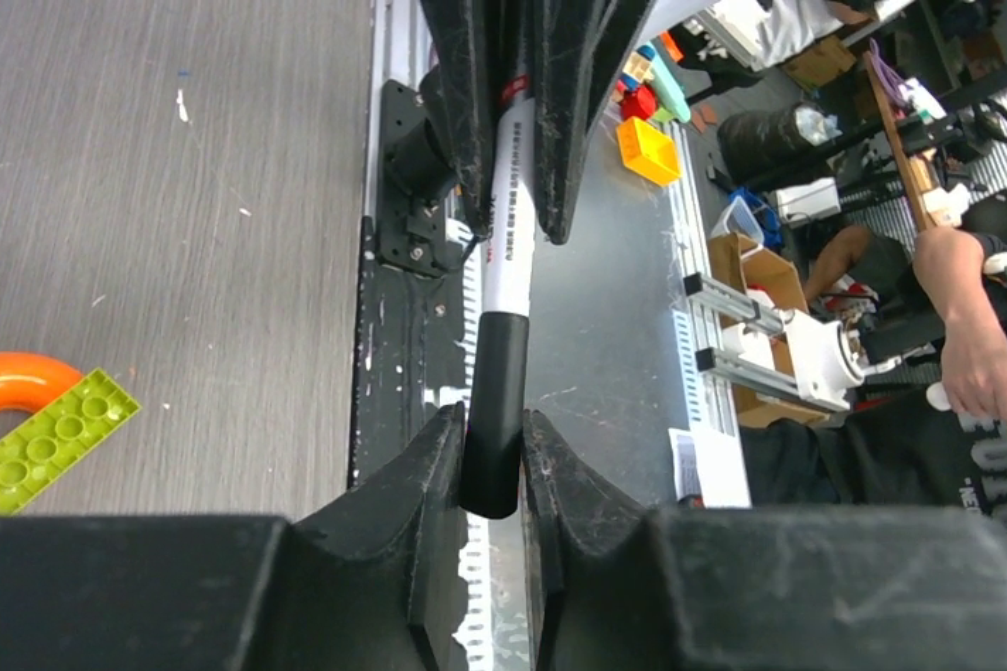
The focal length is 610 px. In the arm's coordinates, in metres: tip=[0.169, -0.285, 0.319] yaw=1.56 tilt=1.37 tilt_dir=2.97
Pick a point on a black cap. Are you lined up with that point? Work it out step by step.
Black cap: pixel (494, 411)
Going straight down, the gripper lands at: (174, 542)
Error right in the picture ≈ -0.013 m, ignoring height (the point only appears right of the landing spot because of the viewpoint)
Error up in the picture ≈ -0.006 m, ignoring height (the point only appears above the landing spot because of the viewpoint)
Picture right, in the arm's axes = (cos(yaw), sin(yaw)) = (cos(1.56), sin(1.56)) = (0.011, 1.000)
Picture up, in the arm's axes = (-sin(yaw), cos(yaw)) = (-1.000, 0.011)
Move = error right × picture right + error up × picture up = -0.013 × (0.011, 1.000) + (-0.006) × (-1.000, 0.011) = (0.006, -0.013) m
New position = tip + move = (0.169, -0.285) + (0.006, -0.013) = (0.175, -0.298) m
Distance to move = √(0.006² + (-0.013)²) = 0.014 m
Lined up (within 0.02 m)? 0.014 < 0.02, so yes
